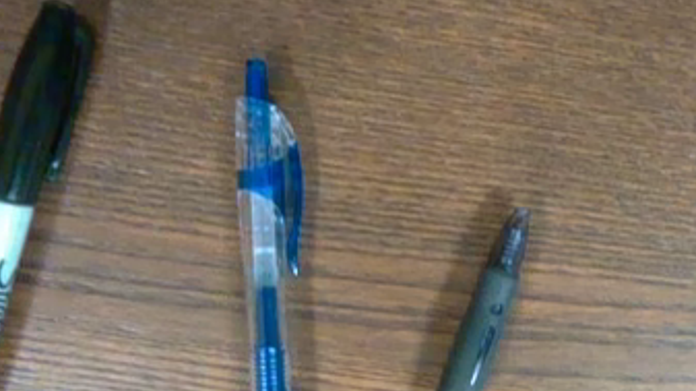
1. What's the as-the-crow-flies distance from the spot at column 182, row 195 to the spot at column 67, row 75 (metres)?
0.04 m
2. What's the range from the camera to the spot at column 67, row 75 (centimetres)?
18 cm
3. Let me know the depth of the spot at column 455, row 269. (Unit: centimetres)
18 cm
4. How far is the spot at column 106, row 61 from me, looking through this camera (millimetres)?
191 mm
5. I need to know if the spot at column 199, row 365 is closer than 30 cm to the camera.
yes
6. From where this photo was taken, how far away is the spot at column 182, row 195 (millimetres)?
188 mm
